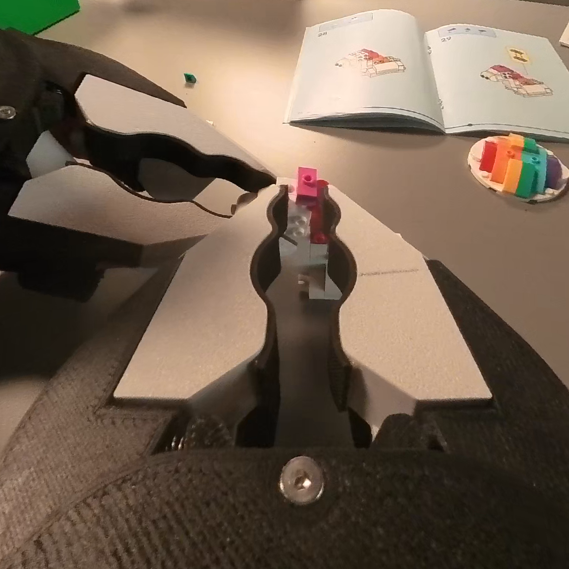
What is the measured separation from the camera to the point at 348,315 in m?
0.08

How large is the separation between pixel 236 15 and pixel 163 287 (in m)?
0.41

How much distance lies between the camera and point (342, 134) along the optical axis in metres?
0.27

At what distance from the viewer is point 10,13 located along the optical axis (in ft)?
1.09

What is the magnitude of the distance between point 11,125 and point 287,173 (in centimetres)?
15.8

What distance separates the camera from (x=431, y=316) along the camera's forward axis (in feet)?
0.26

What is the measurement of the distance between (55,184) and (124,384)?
90 mm

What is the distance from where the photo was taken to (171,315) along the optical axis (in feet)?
0.28

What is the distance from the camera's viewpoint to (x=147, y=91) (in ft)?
0.50

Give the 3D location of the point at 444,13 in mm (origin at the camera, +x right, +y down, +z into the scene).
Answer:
(181, -306, 367)

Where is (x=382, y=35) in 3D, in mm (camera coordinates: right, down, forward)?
(91, -231, 308)

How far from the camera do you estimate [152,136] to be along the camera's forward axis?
0.15 m

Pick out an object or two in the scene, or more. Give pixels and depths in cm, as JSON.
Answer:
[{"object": "round white plate", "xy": [518, 167], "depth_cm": 22.7}, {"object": "open instruction booklet", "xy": [439, 81], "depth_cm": 29.5}, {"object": "white bricks", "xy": [311, 263], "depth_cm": 16.7}, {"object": "pink brick", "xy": [306, 182], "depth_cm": 14.5}]

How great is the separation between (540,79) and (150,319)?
37.4 centimetres

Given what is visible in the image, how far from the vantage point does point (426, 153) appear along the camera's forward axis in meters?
0.25
